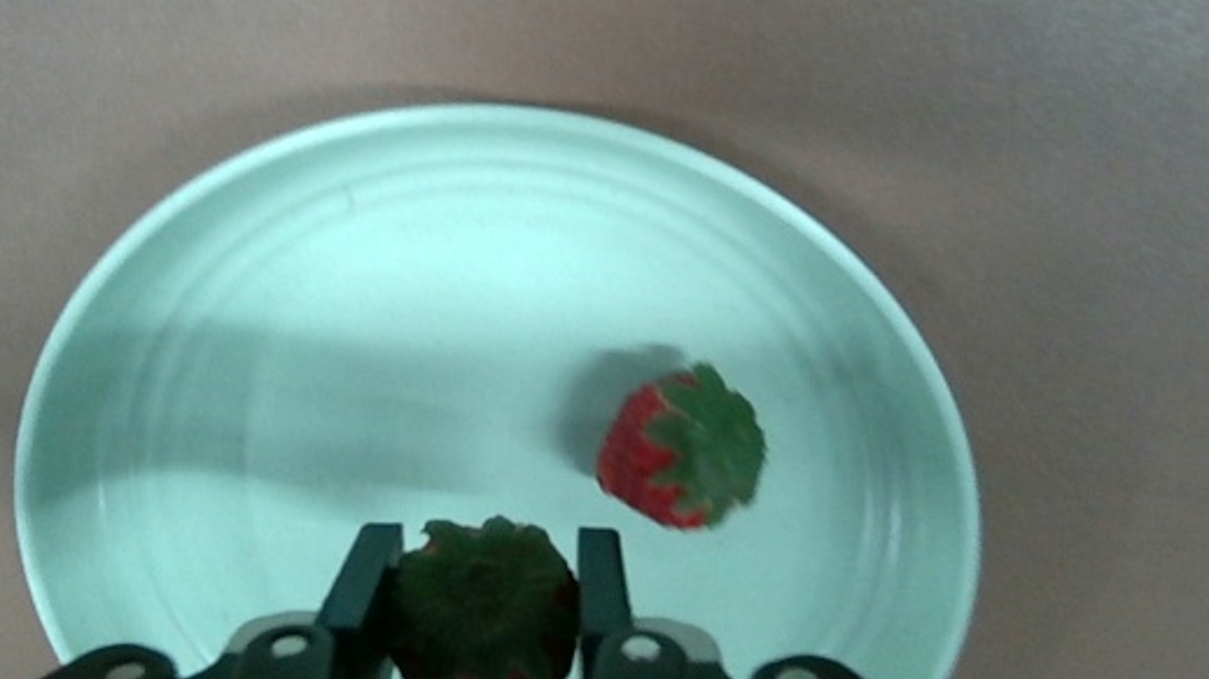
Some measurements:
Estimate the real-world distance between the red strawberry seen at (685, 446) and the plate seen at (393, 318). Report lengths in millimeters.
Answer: approximately 67mm
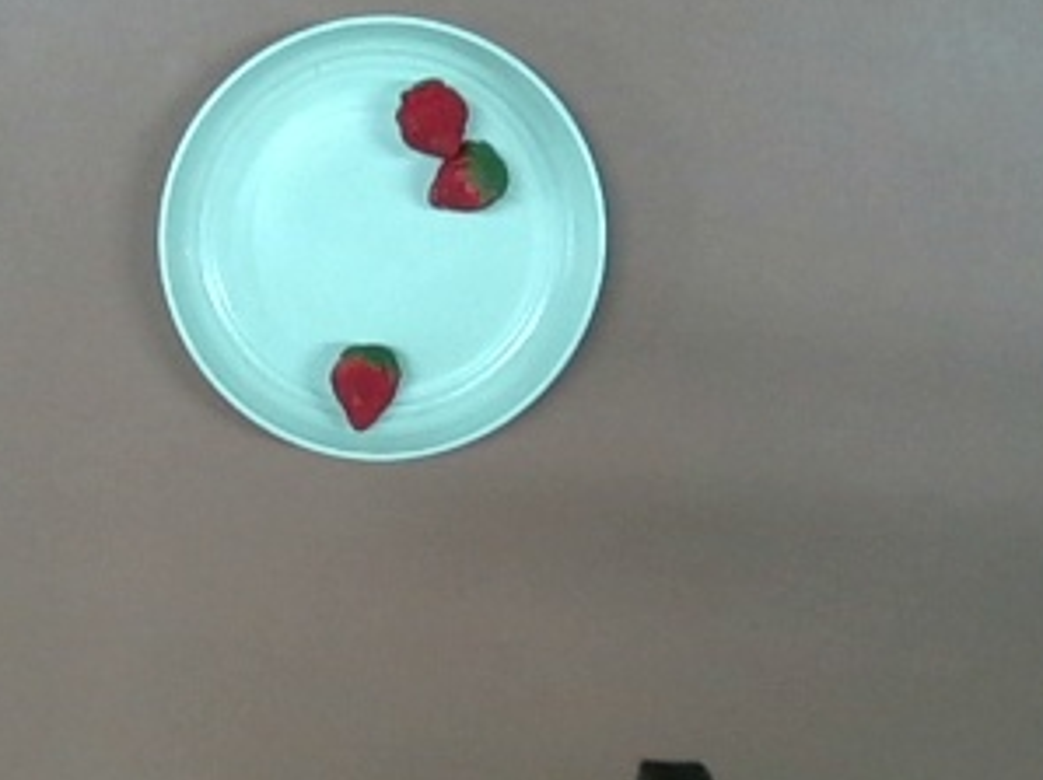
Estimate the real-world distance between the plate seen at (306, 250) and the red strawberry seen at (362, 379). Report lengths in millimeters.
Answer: approximately 66mm
